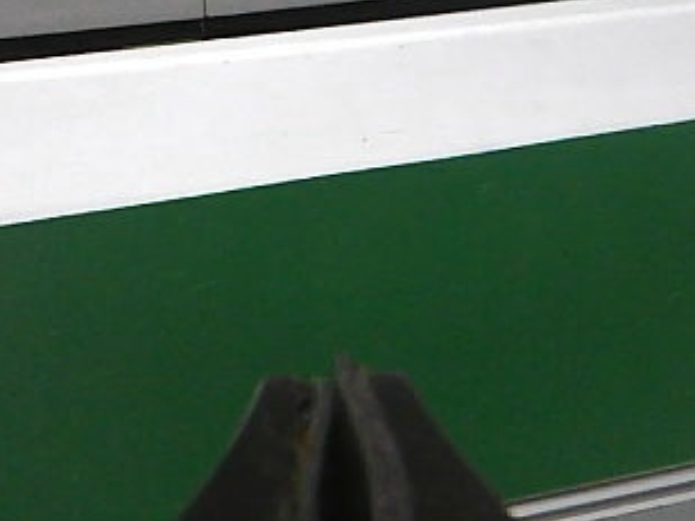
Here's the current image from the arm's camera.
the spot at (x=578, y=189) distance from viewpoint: 43.2 cm
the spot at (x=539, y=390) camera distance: 37.0 cm
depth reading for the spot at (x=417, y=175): 43.4 cm
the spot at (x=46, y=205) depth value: 51.1 cm
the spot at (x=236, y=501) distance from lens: 8.9 cm
